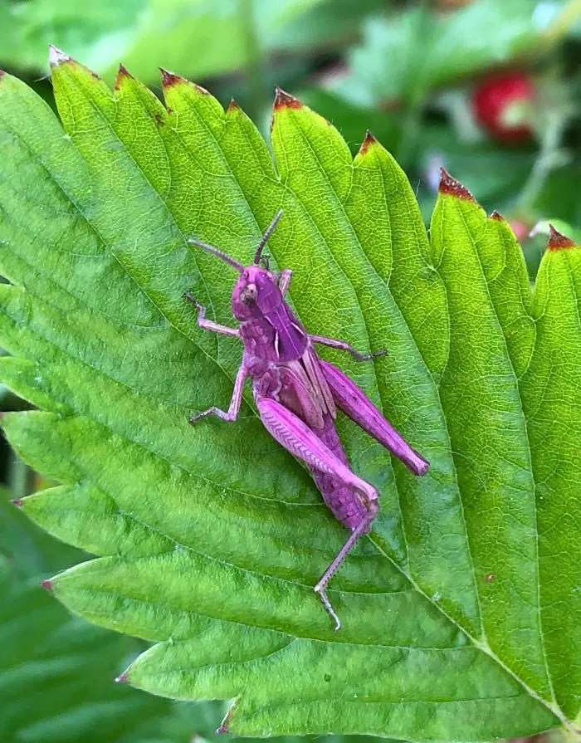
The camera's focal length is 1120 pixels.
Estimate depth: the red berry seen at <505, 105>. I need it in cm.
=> 16.3 cm.
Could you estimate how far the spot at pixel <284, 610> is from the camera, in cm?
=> 9.5 cm.
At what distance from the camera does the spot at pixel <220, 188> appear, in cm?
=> 9.6 cm.
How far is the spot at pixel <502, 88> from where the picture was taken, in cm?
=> 16.4 cm.
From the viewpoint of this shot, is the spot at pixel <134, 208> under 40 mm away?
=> Nope.
